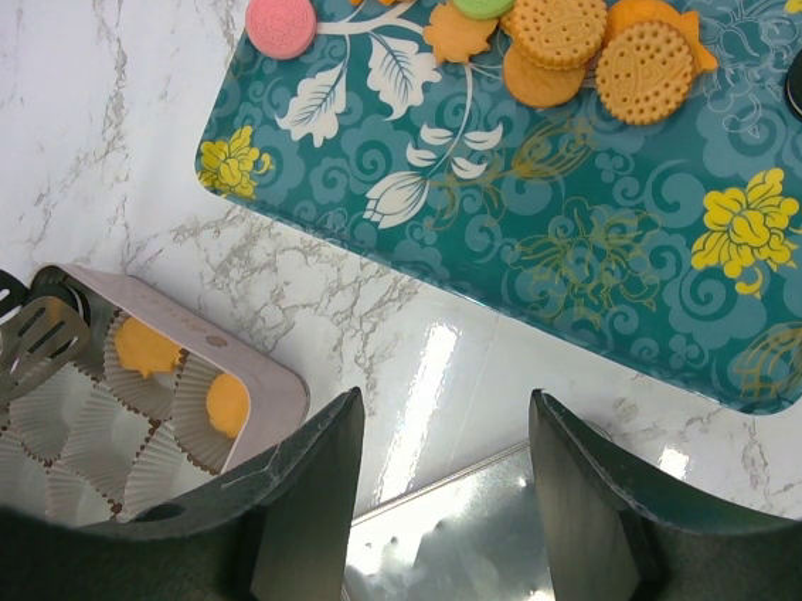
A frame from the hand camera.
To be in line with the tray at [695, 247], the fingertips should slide 12.8 centimetres right.
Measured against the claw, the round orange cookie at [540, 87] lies right.
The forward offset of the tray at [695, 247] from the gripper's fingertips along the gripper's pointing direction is 13.4 centimetres.
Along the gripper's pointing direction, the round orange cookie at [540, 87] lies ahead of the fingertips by 20.4 centimetres.
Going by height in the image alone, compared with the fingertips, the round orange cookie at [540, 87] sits higher.
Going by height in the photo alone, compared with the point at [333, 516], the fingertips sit higher.
